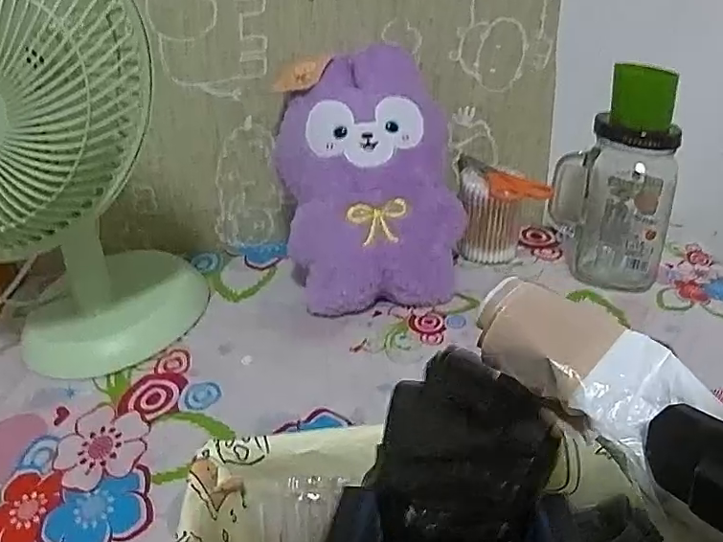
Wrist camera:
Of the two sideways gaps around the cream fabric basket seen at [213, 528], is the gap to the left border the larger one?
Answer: No
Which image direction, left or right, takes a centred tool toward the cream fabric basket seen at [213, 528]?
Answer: Left
